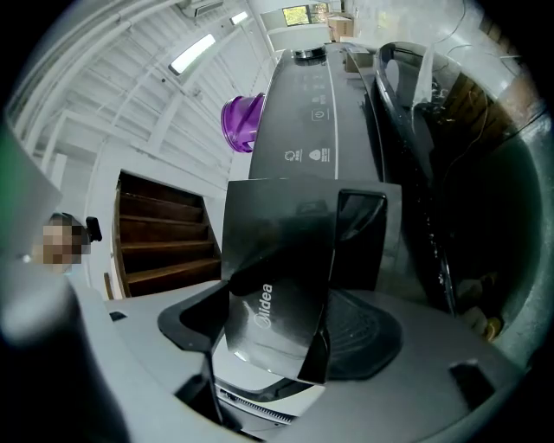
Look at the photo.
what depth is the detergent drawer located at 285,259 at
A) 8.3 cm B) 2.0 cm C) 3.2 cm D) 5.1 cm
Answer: A
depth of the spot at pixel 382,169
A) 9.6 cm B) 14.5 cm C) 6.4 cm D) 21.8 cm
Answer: A
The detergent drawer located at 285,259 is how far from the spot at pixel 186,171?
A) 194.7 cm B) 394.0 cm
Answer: A
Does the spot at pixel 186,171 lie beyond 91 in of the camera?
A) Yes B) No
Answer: B
